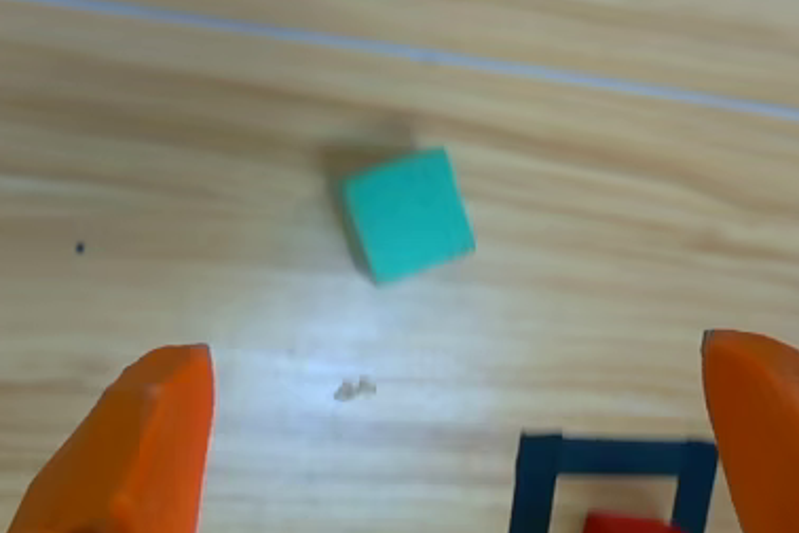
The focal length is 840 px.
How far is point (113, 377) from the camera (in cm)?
32.7
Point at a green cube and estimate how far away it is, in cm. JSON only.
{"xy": [402, 208], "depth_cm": 29.9}
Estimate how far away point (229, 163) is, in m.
0.322
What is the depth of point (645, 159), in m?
0.360
